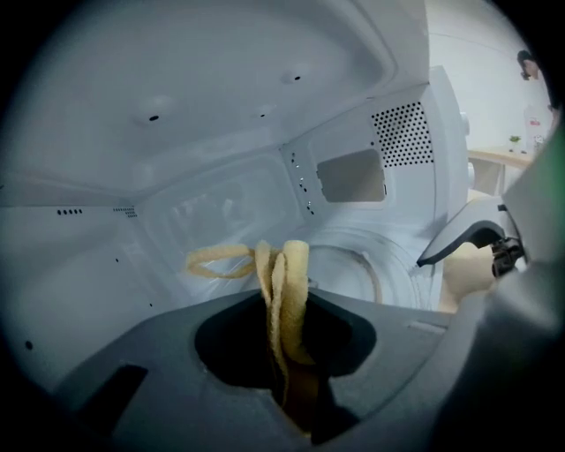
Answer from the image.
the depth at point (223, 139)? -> I'd estimate 0.143 m.
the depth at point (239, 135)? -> I'd estimate 0.151 m.
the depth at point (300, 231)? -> I'd estimate 0.270 m.
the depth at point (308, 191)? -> I'd estimate 0.254 m.
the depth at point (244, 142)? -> I'd estimate 0.172 m.
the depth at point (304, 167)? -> I'd estimate 0.232 m.
